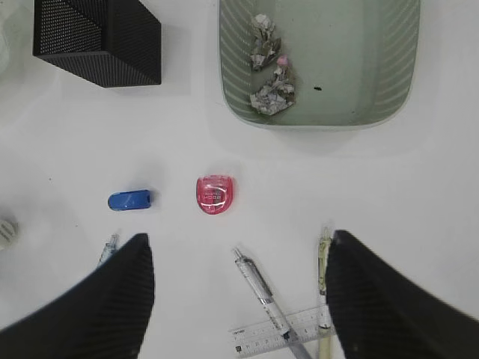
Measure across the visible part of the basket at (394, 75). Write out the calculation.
Real span ≈ 15.4 cm
Opposite edges: (220, 63), (415, 63)
Span in pixels = 415 - 220 = 195 px
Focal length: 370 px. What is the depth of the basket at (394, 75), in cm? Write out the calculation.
Distance from the camera = focal length * real span / span in pixels = 370 * 15.4 / 195 = 29.2 cm
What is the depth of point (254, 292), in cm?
37.5
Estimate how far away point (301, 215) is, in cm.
37.6
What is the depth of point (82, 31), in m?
0.383
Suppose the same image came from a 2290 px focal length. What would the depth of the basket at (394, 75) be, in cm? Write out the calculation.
Distance from the camera = focal length * real span / span in pixels = 2290 * 15.4 / 195 = 180.9 cm
